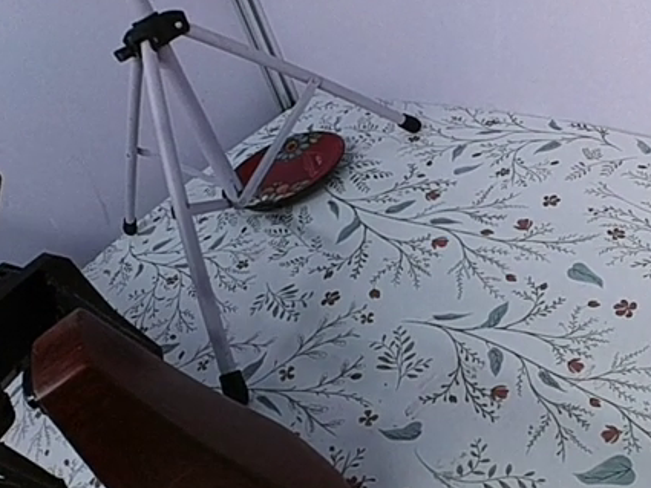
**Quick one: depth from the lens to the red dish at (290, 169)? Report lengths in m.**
About 0.642m.

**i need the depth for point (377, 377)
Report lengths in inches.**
Its depth is about 14.0in.

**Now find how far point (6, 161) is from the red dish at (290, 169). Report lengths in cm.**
I'd say 39.7cm.

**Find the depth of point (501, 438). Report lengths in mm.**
Close to 283mm.

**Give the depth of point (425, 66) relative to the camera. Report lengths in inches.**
It's 24.9in away.

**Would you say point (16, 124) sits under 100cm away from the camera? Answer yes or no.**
yes

